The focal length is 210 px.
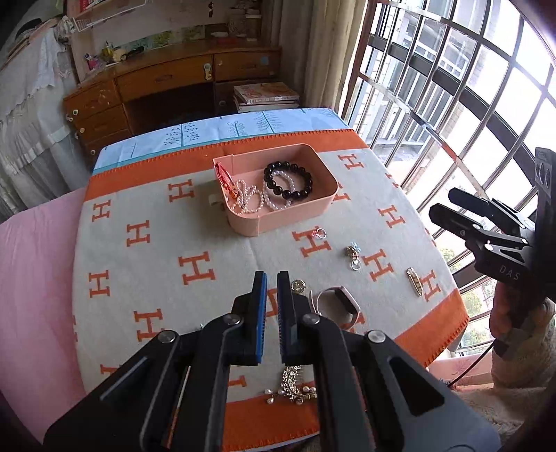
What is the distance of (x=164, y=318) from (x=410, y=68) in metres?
0.979

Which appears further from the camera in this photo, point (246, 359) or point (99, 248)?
point (99, 248)

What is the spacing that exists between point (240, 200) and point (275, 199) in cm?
5.7

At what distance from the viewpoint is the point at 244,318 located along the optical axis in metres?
0.081

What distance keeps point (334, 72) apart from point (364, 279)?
0.677 m

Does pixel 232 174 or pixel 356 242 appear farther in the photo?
pixel 232 174

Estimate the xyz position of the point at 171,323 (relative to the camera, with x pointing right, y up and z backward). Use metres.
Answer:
(-0.132, -0.137, -0.233)

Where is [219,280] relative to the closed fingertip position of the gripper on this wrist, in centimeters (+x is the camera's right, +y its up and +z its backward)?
(-7.1, -4.9, -14.4)

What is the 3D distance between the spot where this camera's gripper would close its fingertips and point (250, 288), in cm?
15.6

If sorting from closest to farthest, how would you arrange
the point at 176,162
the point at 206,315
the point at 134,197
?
the point at 206,315, the point at 134,197, the point at 176,162

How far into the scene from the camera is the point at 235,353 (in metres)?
0.067

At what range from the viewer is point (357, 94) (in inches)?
33.34

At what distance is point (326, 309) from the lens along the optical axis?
0.262 m

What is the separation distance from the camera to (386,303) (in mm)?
271

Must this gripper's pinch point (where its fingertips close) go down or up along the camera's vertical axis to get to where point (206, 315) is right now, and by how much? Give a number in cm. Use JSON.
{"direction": "down", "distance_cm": 9.0}

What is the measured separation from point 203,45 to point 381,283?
1312mm

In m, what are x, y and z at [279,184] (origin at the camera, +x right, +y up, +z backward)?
(0.012, 0.059, -0.374)

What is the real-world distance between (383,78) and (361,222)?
0.735 metres

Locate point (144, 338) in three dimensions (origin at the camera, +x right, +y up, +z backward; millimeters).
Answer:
(-170, -159, -214)

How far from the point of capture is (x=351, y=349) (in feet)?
0.215

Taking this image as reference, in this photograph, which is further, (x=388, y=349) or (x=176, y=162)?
(x=176, y=162)

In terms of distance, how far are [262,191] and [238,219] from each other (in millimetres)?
91

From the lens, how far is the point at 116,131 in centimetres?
87.8

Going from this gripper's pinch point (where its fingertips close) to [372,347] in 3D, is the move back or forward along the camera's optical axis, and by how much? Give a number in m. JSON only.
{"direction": "back", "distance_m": 0.072}

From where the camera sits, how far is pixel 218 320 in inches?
3.03

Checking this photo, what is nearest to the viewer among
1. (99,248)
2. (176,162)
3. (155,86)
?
(99,248)

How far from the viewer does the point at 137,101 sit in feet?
2.849
